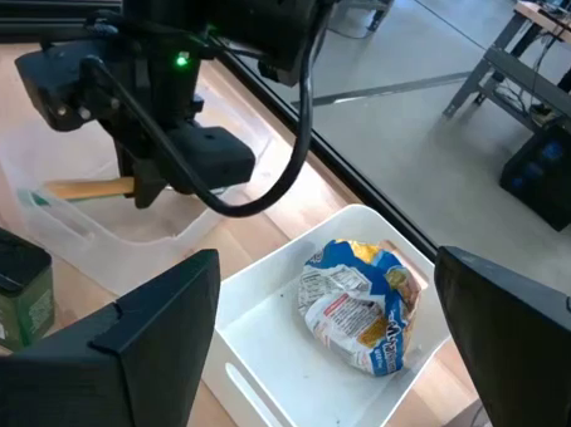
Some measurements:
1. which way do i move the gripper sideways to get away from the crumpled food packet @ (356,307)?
left
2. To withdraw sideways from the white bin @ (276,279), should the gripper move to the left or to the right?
right
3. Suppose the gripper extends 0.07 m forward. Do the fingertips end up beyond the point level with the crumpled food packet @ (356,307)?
no
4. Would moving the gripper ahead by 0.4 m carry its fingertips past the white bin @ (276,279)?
yes
